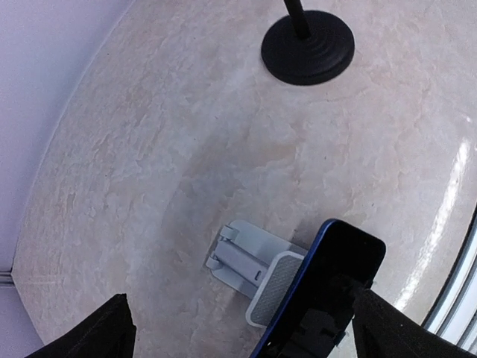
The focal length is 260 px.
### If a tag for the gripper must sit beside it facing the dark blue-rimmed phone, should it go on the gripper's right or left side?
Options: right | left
right

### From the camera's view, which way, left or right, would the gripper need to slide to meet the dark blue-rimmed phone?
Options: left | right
right

